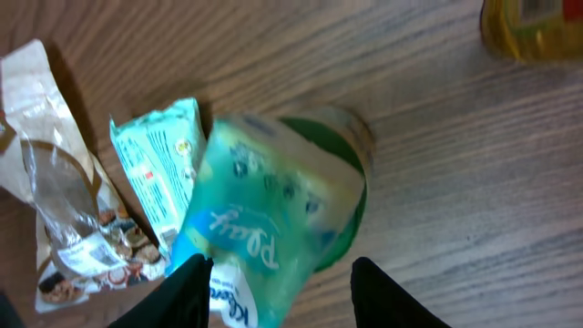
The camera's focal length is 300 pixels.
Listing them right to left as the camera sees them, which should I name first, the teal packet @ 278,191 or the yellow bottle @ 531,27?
The yellow bottle
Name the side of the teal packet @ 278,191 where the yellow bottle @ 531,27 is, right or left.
Right
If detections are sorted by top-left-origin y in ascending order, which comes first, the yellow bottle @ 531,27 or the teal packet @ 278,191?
The yellow bottle
